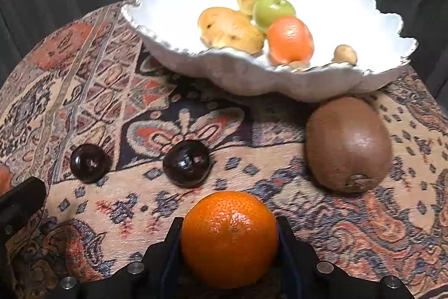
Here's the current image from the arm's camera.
Input: Does the width of the orange near (229, 232) exceed 10 centimetres?
Output: No
Input: How far away does the patterned cloth sit from the point where this was shot? Use centimetres.
Output: 20.0 centimetres
Input: What's the distance to the white bowl from the camera position? Use centimetres.
Output: 21.2 centimetres
Input: Where along the depth axis is the kiwi near (348, 146), counting from the camera? Use centimetres.
Output: 11.4 centimetres
